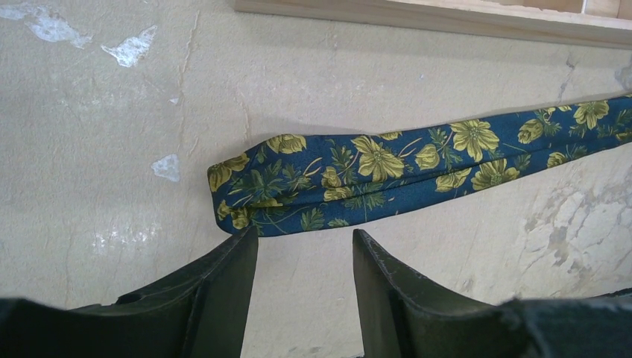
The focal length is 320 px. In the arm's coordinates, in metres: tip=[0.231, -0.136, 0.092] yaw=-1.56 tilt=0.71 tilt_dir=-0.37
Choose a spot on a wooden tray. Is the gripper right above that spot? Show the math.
Wooden tray: pixel (591, 22)
Going straight down, the gripper lands at: (277, 199)
Error right in the picture ≈ 0.209 m
Error up in the picture ≈ 0.118 m
Picture right, in the arm's axes = (cos(yaw), sin(yaw)) = (cos(-1.56), sin(-1.56)) = (0.011, -1.000)
Picture up, in the arm's axes = (-sin(yaw), cos(yaw)) = (1.000, 0.011)
Move = error right · picture right + error up · picture up = 0.209 · (0.011, -1.000) + 0.118 · (1.000, 0.011) = (0.120, -0.208) m
Target = tip + move = (0.231, -0.136) + (0.120, -0.208) = (0.351, -0.344) m
Length of the move = √(0.120² + (-0.208)²) = 0.240 m
Lined up (within 0.02 m)? 0.240 ≥ 0.02, so no
